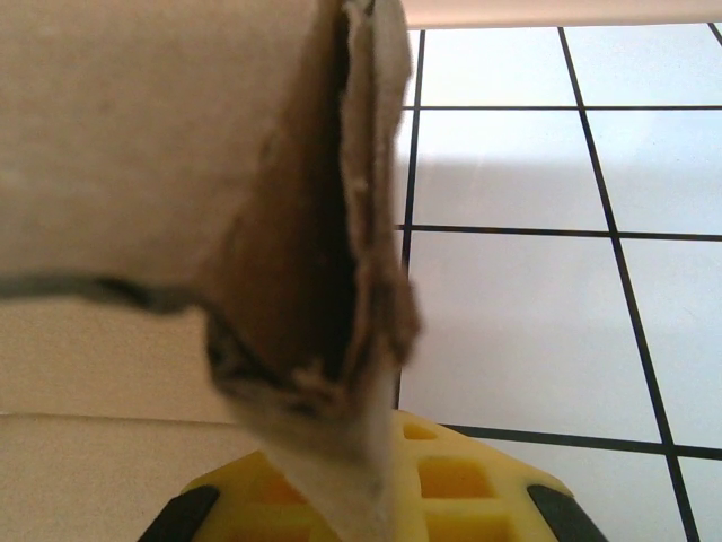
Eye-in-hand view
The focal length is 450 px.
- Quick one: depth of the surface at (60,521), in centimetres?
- 16.0 centimetres.
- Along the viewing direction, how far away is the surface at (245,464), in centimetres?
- 7.0 centimetres.
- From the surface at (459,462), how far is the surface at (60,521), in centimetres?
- 16.4 centimetres.
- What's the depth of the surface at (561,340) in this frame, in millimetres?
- 186 millimetres.
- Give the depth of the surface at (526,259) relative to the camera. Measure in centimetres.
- 21.1 centimetres.
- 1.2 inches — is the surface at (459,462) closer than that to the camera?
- No.
